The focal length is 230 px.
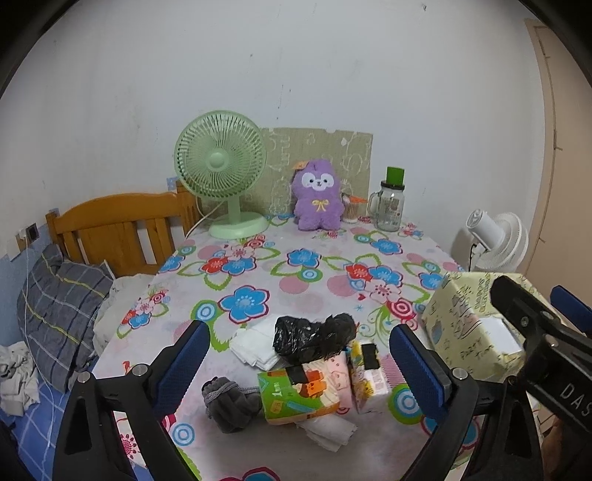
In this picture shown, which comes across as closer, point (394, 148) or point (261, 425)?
point (261, 425)

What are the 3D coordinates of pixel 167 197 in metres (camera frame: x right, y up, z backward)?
(-0.434, 0.202, -0.643)

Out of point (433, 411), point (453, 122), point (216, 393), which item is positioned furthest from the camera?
point (453, 122)

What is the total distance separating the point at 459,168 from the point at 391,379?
82.6cm

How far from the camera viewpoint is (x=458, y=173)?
0.68 meters

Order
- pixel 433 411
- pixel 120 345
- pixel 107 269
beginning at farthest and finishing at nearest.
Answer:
pixel 107 269
pixel 120 345
pixel 433 411

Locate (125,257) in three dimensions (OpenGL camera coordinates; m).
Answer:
(-0.708, 0.004, -0.739)

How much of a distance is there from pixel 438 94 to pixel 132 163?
111.2 centimetres

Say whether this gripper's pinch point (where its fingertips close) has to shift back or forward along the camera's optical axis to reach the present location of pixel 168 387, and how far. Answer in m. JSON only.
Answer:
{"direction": "back", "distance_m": 0.067}

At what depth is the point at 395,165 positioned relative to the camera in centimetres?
67.1

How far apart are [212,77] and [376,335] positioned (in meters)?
0.79

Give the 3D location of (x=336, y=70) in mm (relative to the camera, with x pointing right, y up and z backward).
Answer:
(116, 576, -512)

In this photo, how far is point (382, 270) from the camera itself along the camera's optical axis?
0.45m

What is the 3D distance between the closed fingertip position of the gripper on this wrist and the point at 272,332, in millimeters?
142

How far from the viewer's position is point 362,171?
68.1 centimetres

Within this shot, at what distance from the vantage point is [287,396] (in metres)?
0.18

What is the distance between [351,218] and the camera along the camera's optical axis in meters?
0.68

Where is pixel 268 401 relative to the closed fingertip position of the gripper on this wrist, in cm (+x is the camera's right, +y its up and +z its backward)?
(-2.8, -9.7, -4.9)

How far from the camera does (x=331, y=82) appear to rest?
0.54 m

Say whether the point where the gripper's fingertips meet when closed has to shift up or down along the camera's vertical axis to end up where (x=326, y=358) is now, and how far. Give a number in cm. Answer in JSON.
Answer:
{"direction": "down", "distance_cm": 7.4}

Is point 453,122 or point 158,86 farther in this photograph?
point 453,122

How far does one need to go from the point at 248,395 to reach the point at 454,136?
0.95 m

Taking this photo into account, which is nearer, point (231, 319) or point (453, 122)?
point (231, 319)

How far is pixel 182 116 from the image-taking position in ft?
1.82

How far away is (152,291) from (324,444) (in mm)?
383

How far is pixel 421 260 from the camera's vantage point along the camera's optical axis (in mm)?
485

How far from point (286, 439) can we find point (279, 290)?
25.2cm
